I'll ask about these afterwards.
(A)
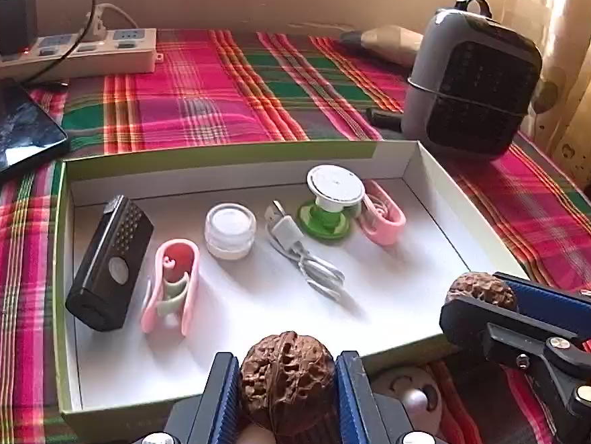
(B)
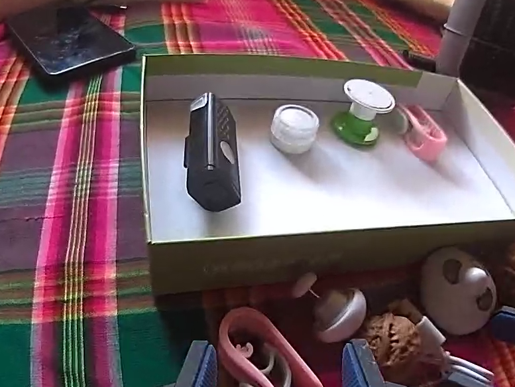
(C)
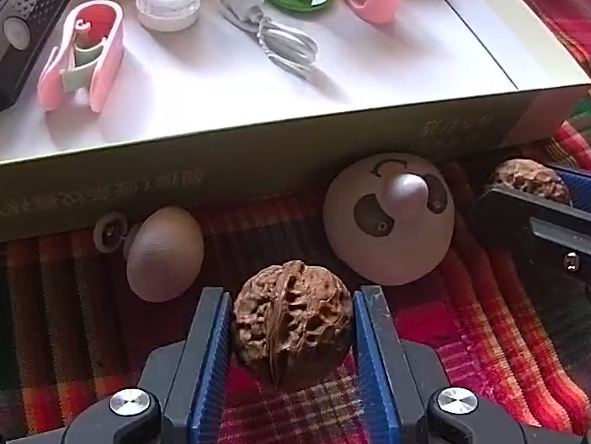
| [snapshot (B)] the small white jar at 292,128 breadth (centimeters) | 2.7 |
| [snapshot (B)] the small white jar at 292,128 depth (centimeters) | 22.7 |
